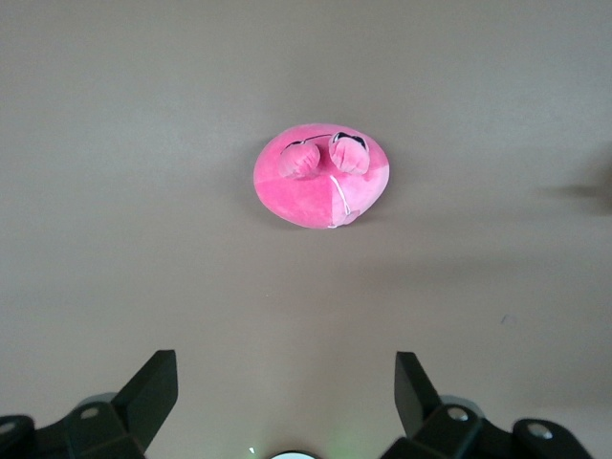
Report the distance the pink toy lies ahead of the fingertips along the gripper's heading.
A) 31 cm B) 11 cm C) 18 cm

A

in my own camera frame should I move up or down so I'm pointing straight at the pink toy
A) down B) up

B

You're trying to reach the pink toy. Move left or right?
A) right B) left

A

